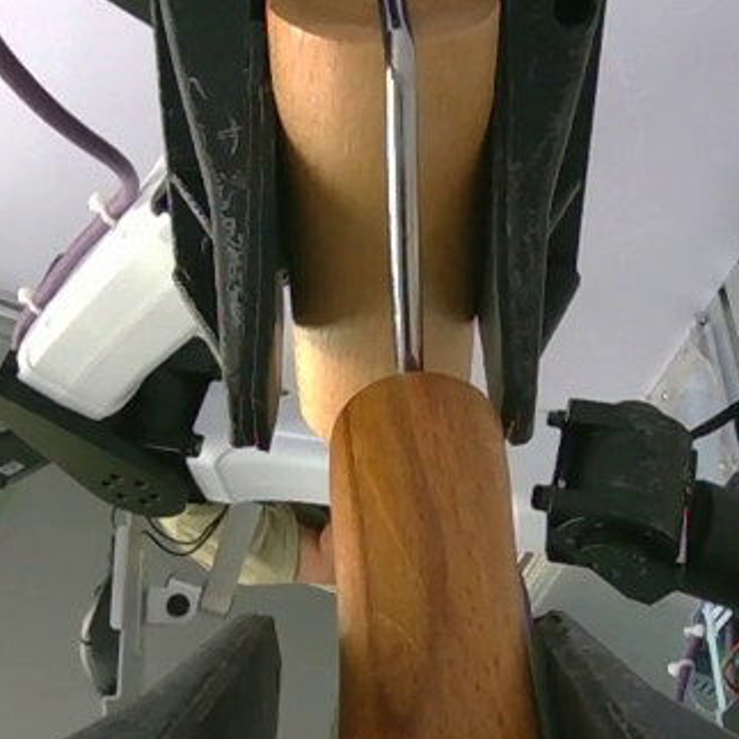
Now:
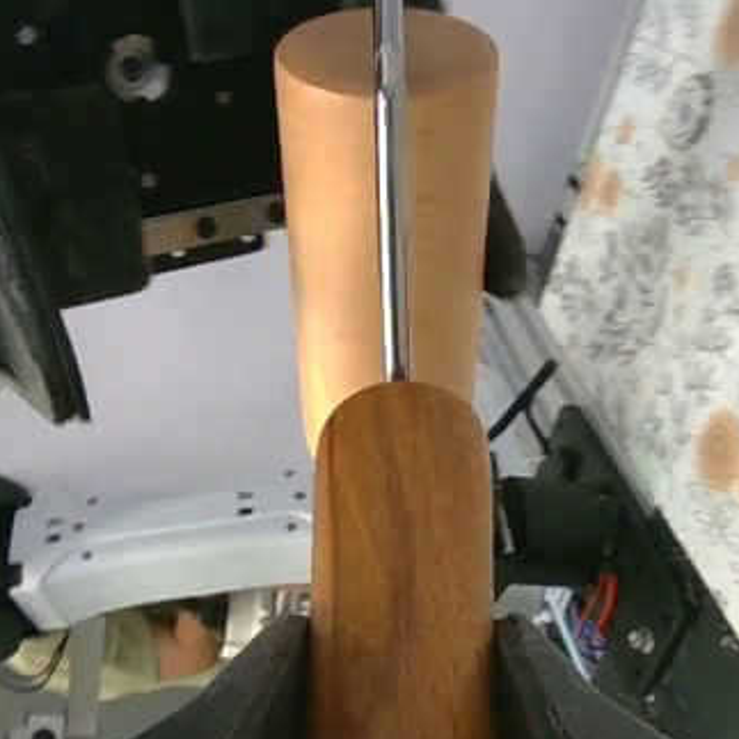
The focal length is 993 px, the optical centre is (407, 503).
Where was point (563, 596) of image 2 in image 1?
[721, 616]
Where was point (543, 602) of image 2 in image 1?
[698, 617]
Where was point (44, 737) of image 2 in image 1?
[179, 602]
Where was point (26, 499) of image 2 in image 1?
[219, 373]
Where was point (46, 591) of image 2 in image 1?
[219, 468]
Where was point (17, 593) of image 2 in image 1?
[192, 463]
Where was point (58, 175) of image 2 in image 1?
hidden
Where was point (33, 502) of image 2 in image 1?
[228, 383]
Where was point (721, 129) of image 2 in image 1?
out of view
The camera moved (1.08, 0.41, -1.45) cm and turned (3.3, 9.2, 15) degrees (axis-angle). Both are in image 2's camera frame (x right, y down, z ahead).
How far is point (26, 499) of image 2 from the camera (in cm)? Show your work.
In image 1: (219, 373)
Lens distortion: small
Corrected for the turn = (219, 373) rotated by (-3.3, -9.2, -15) degrees = (29, 502)
Disparity in x = 29 - 26 = 3 px, too small to triangulate
Depth ≈ 53.2 cm
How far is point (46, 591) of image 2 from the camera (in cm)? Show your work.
In image 1: (219, 468)
Lens distortion: small
Corrected for the turn = (219, 468) rotated by (-3.3, -9.2, -15) degrees = (53, 598)
Disparity in x = 53 - 46 = 7 px, too small to triangulate
Depth ≈ 51.4 cm
